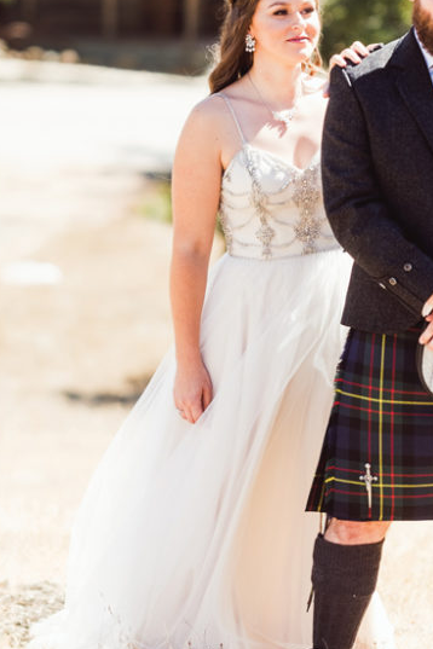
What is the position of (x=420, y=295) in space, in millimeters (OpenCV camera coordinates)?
(450, -64, 3077)

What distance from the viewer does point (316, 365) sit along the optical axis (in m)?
3.78

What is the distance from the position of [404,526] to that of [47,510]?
4.73 ft

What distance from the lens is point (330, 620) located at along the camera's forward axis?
338 centimetres

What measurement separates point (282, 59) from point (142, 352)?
29.0 ft

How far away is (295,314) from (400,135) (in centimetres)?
74

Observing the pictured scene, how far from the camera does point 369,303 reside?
3.25 metres

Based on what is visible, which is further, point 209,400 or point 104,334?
point 104,334

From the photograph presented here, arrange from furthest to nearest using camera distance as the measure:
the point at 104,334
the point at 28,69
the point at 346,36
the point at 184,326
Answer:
the point at 28,69, the point at 104,334, the point at 346,36, the point at 184,326

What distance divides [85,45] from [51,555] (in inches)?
1246

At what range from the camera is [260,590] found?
3874mm

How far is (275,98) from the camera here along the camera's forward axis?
3.80m

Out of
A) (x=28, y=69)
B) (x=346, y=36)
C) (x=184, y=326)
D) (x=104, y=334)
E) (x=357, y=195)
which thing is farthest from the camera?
(x=28, y=69)

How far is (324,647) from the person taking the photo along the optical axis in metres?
3.41

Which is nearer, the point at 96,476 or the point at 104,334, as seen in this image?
the point at 96,476

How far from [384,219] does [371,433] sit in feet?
1.66

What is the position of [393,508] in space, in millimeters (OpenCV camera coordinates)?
(412, 428, 3247)

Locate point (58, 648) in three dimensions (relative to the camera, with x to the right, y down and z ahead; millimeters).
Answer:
(-434, 892, 3881)

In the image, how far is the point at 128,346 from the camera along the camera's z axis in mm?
12649

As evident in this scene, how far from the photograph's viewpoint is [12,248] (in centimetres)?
1550

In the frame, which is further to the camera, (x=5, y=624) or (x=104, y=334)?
(x=104, y=334)

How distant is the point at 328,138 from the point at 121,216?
14324mm

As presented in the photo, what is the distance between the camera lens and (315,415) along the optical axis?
381 centimetres
